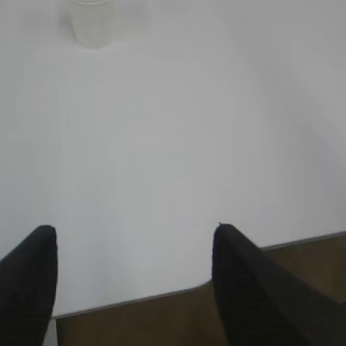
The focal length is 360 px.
Along the viewing direction, how far away is the paper cup at <90, 19>? -> 18.6 inches
wrist cam: the paper cup at <90, 19> above or below the jaws' center line, how far -> 2.7 inches up
what's the side-to-side gap from the fingers to the paper cup at <90, 19> -> 2.1 inches to the left
